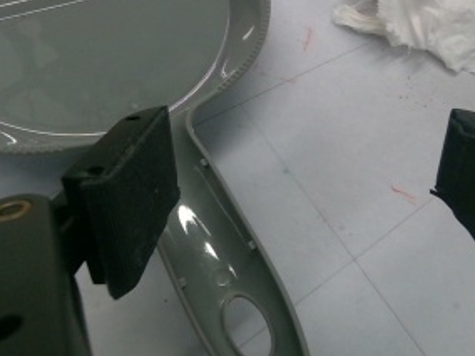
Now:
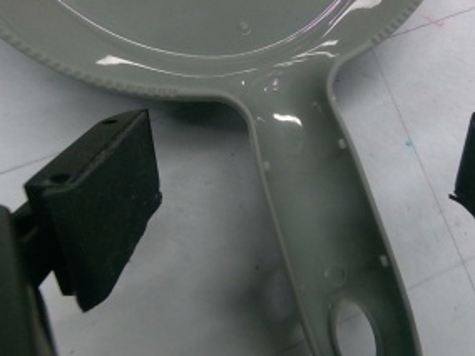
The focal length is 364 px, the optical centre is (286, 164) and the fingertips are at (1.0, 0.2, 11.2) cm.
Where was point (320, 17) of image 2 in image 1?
[195, 89]
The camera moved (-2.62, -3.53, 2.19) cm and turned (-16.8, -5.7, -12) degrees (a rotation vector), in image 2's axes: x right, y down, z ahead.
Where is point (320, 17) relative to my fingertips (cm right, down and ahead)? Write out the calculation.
Match in image 1: (195, 89)
Lens distortion: small
Without the rotation = (195, 89) rotated by (16.8, 5.7, 12) degrees = (255, -46)
Disparity in x = 255 - 320 = -65 px
Pixels from centre = 255 - 286 = -31 px
Depth = (focal length × move right - pixels from centre × move ahead) / disparity = (364 × (-2.62) - (-31) × 2.19) / (-65) = (-953.68 - (-67.89)) / (-65) = -885.79 / (-65) = 13.6 cm
Right of the camera = (x - centre x) × depth / focal length = (320 - 286) × 13.6 / 364 = 1.3 cm
Down from the camera = (y - centre y) × depth / focal length = (17 - 164) × 13.6 / 364 = -5.5 cm
From the fingertips = (right, down, depth) - fingertips = (1.3, -5.5, 13.6) - (1.0, 0.2, 11.2) = (0.3, -5.7, 2.4) cm
Between the fingers? no
